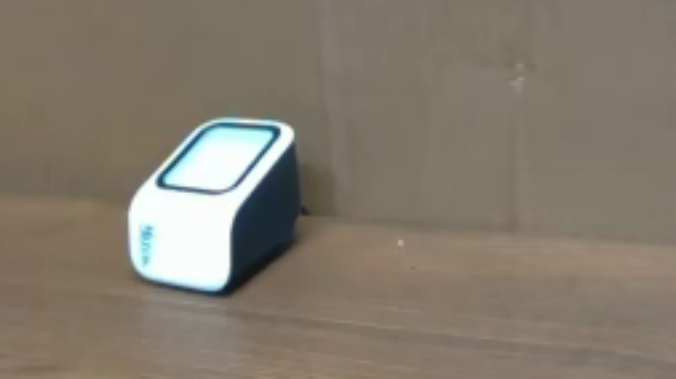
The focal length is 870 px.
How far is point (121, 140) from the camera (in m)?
0.784
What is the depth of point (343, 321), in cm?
54.7
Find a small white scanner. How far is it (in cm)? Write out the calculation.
Position in the image: (215, 209)
Opposite edges: (132, 205), (300, 205)
Size in the image = 300 - 132 = 168 px
Physical size ≈ 12.3 cm
Depth = focal length * physical size / size in the image = 870 * 12.3 / 168 = 63.7 cm
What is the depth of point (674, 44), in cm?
54.9
